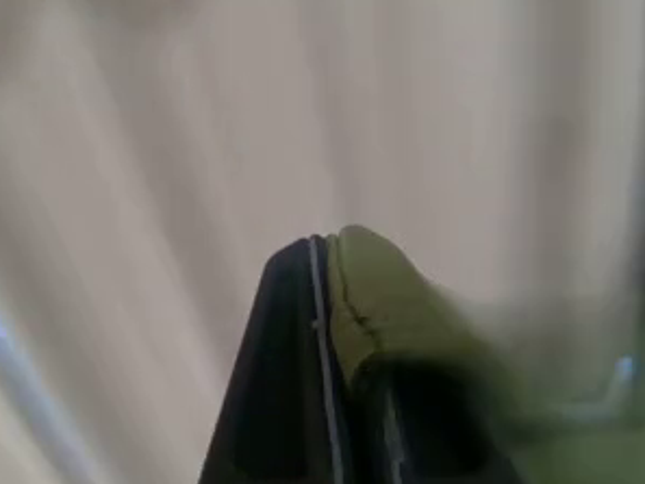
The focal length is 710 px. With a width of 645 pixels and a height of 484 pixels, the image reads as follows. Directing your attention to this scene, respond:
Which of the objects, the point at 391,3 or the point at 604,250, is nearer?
the point at 391,3

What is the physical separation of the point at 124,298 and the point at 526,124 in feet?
1.678

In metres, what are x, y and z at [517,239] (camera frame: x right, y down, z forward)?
(0.253, -0.003, 0.951)

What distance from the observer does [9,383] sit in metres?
0.740

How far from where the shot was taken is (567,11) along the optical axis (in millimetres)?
806

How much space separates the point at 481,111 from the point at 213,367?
43.3cm

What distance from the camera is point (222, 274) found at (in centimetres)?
83.4

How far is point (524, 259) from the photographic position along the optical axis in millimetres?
986

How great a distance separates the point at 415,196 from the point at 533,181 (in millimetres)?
154

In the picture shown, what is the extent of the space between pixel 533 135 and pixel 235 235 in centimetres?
37.6

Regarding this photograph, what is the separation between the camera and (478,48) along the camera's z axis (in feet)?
2.556

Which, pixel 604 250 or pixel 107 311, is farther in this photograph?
pixel 604 250

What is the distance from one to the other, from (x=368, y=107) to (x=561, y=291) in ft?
1.435

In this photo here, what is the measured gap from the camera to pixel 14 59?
2.058ft

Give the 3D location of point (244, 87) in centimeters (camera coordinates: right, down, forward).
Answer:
(-8.0, -15.4, 71.7)

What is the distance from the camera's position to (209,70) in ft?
2.328

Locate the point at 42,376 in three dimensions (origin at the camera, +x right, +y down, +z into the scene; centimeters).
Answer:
(-30.9, 14.7, 75.1)

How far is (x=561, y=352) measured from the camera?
1.128 meters

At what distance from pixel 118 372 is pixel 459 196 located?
47.2 centimetres

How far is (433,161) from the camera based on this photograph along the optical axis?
862mm
